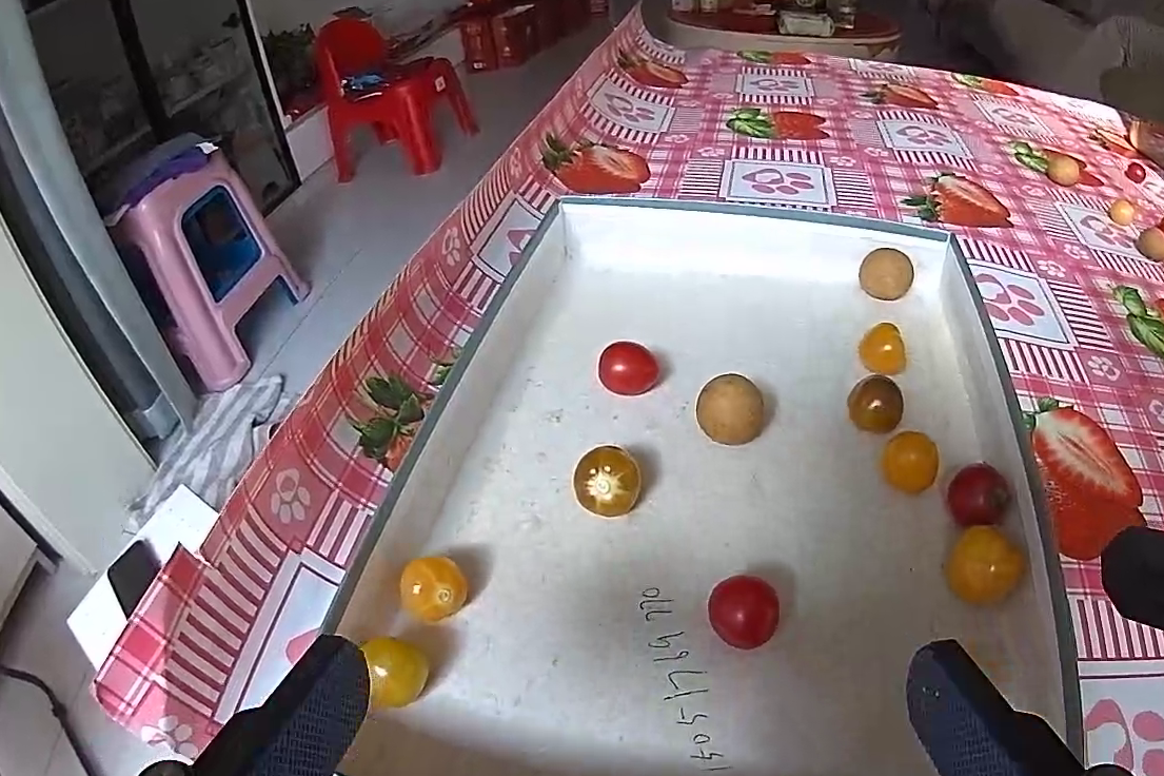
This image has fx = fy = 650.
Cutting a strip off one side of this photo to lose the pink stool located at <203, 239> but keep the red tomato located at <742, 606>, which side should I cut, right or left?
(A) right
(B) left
(B) left
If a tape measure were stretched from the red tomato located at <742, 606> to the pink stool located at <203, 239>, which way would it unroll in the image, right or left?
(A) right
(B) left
(B) left
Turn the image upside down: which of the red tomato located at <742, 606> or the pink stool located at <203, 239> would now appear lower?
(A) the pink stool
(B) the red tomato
(A) the pink stool
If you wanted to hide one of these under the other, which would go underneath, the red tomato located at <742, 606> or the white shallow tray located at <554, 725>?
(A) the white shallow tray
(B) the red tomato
(B) the red tomato
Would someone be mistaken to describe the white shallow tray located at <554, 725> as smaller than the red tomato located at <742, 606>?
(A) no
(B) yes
(B) yes
